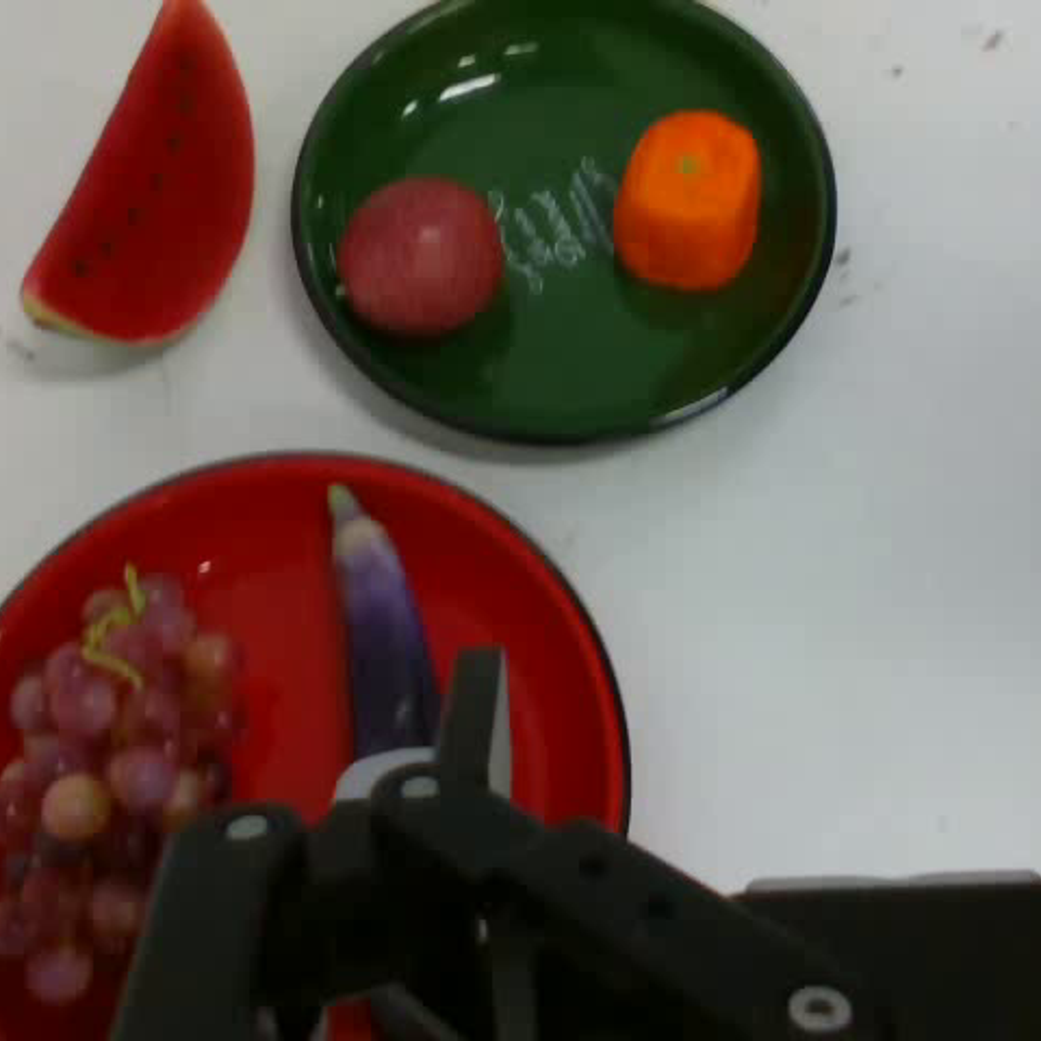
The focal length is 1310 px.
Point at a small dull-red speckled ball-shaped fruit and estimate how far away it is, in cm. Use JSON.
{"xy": [421, 243], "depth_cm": 50.3}
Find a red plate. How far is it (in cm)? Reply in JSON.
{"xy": [239, 530], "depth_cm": 51.0}
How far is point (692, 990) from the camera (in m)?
0.095
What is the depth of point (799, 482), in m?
0.530
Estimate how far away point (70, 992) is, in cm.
43.0
